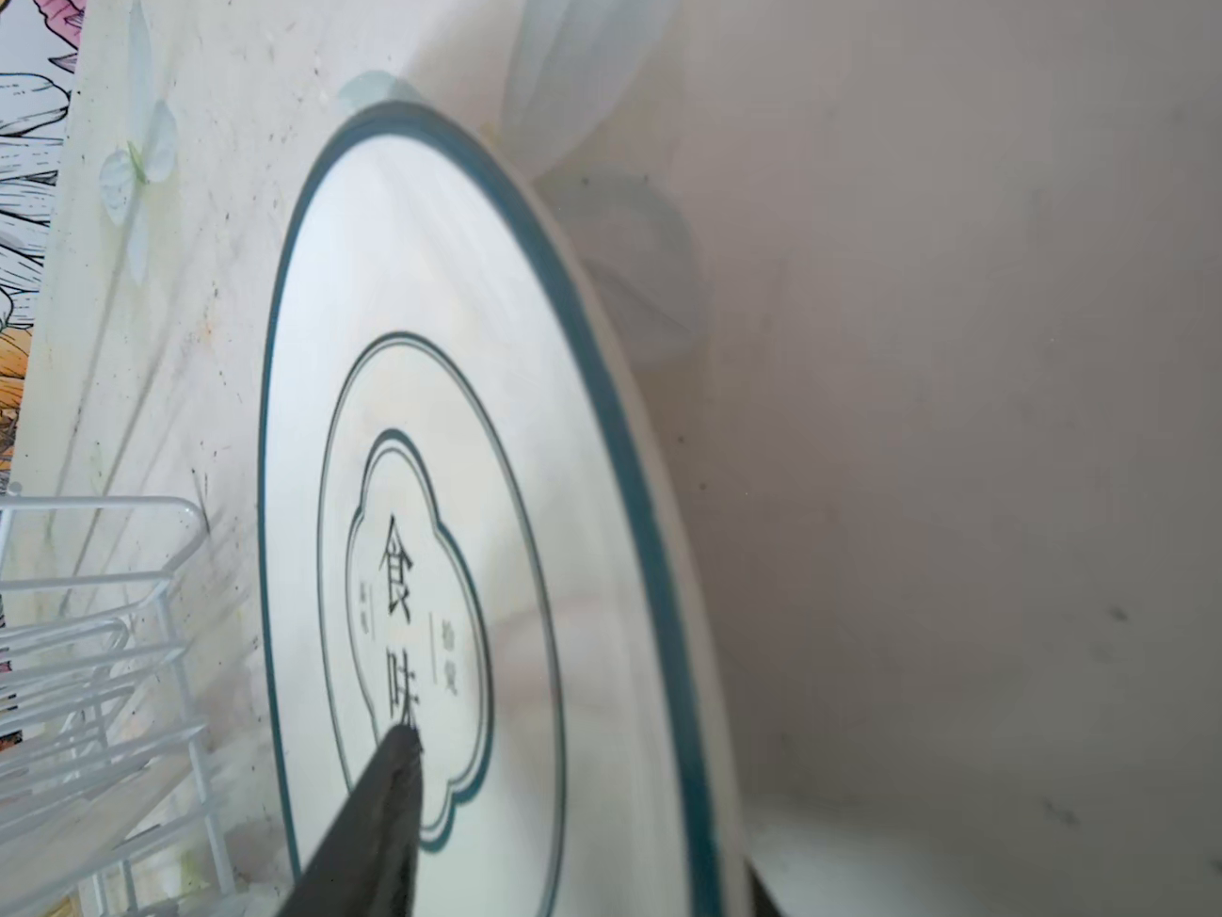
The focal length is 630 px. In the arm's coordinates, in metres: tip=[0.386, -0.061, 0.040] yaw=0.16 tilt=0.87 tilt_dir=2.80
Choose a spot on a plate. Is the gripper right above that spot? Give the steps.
Plate: at (480, 586)
Where the gripper would land: (564, 727)
Offset right in the picture ≈ -0.023 m
Offset up in the picture ≈ 0.016 m
Picture right, in the arm's axes = (cos(yaw), sin(yaw)) = (cos(0.16), sin(0.16)) = (0.987, 0.159)
Picture up, in the arm's axes = (-sin(yaw), cos(yaw)) = (-0.159, 0.987)
Move = offset right × picture right + offset up × picture up = -0.023 × (0.987, 0.159) + 0.016 × (-0.159, 0.987) = (-0.025, 0.012) m
New position = tip + move = (0.386, -0.061) + (-0.025, 0.012) = (0.361, -0.049) m
Length of the move = √((-0.025)² + 0.012²) = 0.028 m
Lined up (within 0.02 m)? 0.028 ≥ 0.02, so no
